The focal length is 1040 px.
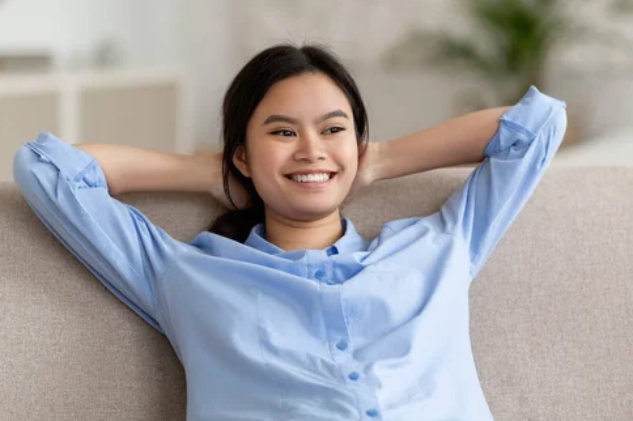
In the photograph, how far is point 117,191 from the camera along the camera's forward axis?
5.67 ft

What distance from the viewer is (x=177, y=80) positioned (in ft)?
16.4

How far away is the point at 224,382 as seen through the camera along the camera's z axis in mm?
1497

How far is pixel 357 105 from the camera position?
5.77ft

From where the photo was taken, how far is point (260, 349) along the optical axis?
1499 millimetres

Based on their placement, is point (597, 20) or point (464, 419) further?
point (597, 20)

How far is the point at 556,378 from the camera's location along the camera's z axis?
1.63m

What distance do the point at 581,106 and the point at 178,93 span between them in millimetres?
1912

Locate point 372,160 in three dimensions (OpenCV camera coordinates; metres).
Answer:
(0.10, -0.09, 1.78)

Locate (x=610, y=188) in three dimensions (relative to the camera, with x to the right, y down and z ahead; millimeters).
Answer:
(502, -37, 1767)

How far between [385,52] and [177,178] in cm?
364

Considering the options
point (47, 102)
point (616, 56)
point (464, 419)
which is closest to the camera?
point (464, 419)

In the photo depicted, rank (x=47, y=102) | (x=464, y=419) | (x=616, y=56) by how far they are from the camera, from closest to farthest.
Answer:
(x=464, y=419) < (x=47, y=102) < (x=616, y=56)

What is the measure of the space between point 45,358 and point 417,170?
2.28 ft

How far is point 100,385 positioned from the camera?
5.31 feet

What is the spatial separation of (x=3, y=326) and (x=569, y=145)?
11.0ft

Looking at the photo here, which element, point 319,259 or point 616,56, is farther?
point 616,56

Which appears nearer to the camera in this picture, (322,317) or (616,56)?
(322,317)

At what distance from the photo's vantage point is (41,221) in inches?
67.4

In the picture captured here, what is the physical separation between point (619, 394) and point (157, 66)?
12.9ft

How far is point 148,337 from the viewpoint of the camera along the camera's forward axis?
1645mm

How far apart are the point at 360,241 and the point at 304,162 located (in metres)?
0.17

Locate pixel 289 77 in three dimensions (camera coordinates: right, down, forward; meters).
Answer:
(-0.04, -0.22, 1.69)
